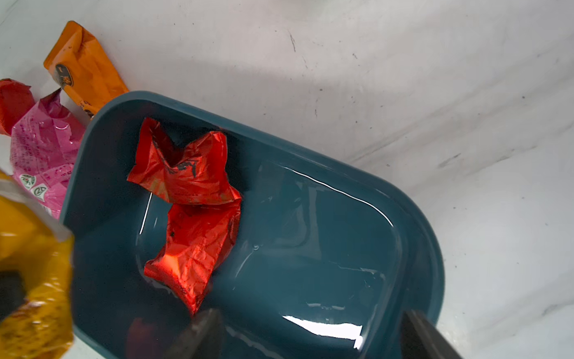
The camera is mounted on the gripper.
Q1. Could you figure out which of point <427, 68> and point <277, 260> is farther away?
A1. point <277, 260>

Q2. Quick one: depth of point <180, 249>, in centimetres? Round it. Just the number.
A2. 21

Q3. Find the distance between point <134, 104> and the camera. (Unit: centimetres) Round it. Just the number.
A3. 20

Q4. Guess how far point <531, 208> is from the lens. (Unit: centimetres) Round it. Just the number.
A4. 16

